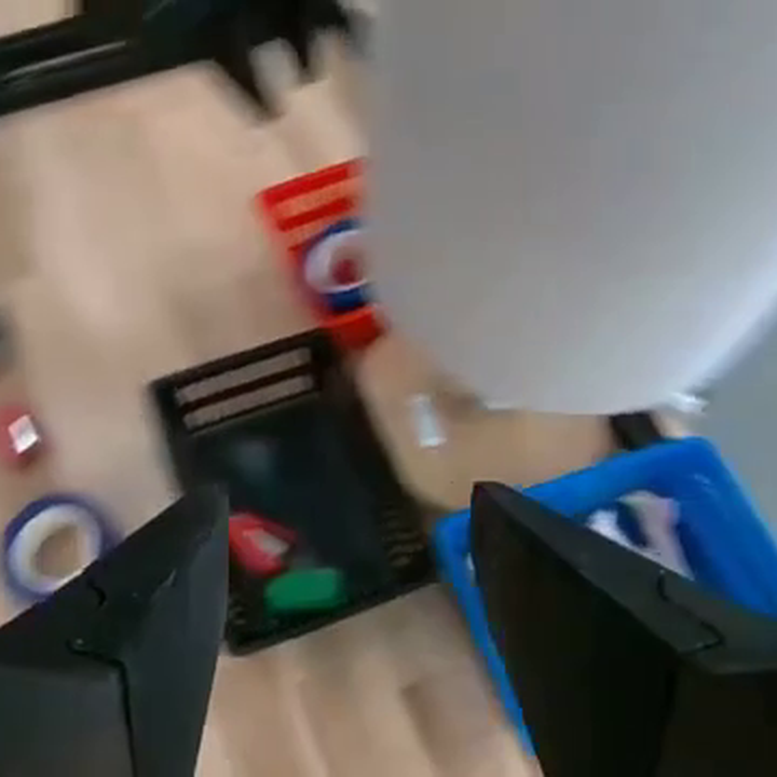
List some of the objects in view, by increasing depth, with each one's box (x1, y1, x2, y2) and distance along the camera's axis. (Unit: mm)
1. green object: [263, 568, 345, 613], 360 mm
2. red object: [229, 512, 296, 576], 379 mm
3. blue tape roll: [0, 494, 119, 602], 384 mm
4. black plastic basket: [151, 330, 434, 654], 428 mm
5. red object: [332, 248, 365, 285], 450 mm
6. blue tape roll: [302, 218, 369, 315], 458 mm
7. red object: [257, 160, 384, 352], 469 mm

